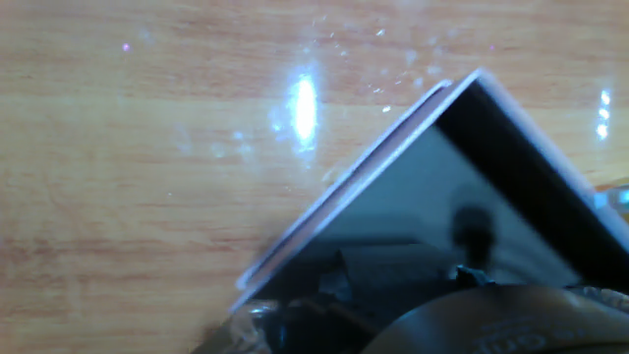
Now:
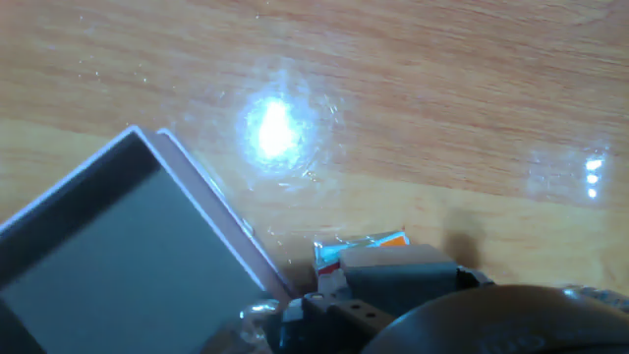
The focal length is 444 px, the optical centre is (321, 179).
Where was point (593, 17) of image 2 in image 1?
out of view
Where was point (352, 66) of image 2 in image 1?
out of view
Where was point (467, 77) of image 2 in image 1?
out of view
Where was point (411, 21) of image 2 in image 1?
out of view
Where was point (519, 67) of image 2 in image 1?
out of view
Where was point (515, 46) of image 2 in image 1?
out of view
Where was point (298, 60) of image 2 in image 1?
out of view
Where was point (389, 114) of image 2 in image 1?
out of view
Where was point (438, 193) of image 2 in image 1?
out of view
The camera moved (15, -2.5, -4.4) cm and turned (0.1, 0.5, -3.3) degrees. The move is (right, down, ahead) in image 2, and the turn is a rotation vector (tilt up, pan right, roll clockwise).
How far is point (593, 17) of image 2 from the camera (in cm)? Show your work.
Same point in image 1: out of view, so can't triangulate
Estimated depth ≈ 33.7 cm
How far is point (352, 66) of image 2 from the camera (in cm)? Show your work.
Same point in image 1: out of view, so can't triangulate
Estimated depth ≈ 32.3 cm
